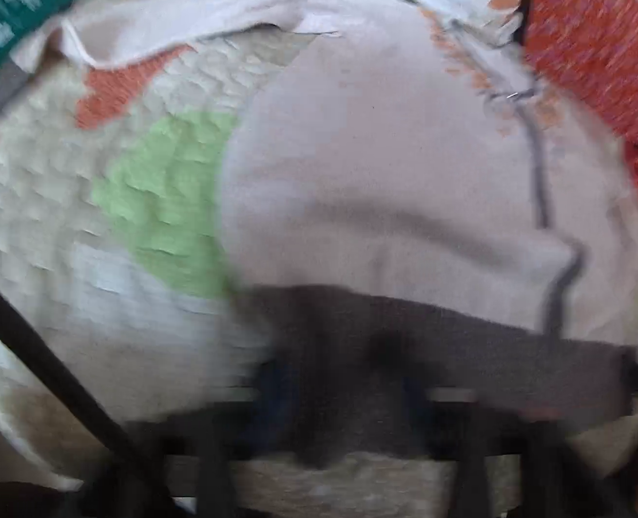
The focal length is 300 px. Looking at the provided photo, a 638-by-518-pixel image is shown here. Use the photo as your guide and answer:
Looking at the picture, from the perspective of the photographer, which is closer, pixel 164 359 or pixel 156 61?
pixel 164 359

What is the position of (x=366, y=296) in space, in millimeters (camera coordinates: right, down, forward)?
(21, 16, 129)

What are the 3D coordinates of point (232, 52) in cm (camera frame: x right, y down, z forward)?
(-6.5, -14.6, 17.0)

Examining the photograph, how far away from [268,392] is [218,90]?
6.38 inches

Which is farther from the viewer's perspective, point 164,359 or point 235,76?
point 235,76

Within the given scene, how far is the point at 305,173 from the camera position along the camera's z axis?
0.143m

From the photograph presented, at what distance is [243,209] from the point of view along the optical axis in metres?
0.128

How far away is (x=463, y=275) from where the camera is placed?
0.483ft

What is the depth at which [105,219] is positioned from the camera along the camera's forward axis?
0.365 feet

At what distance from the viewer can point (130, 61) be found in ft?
0.482

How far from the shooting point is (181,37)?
0.550 ft

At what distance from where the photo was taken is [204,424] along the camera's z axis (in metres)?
0.073

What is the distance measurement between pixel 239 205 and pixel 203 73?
0.103 meters

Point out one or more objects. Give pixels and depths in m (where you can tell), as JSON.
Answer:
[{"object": "pale pink garment", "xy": [386, 162], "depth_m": 0.164}, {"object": "quilted bedspread", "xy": [45, 235]}, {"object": "teal garment", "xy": [1, 30]}, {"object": "red patterned cloth", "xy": [615, 60]}, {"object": "dark grey hem band", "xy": [444, 337]}]

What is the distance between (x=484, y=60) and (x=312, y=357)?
16.87 inches

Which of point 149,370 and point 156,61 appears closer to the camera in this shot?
point 149,370

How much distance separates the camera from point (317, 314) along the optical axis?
0.402 ft
